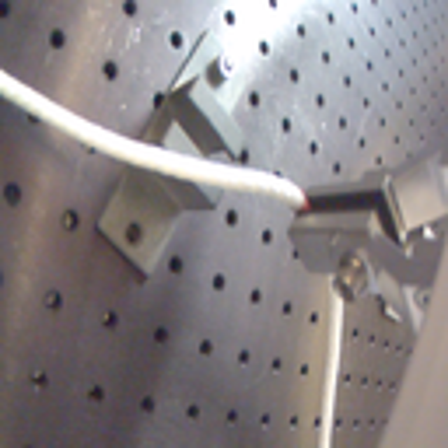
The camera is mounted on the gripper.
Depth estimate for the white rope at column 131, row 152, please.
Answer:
5 inches
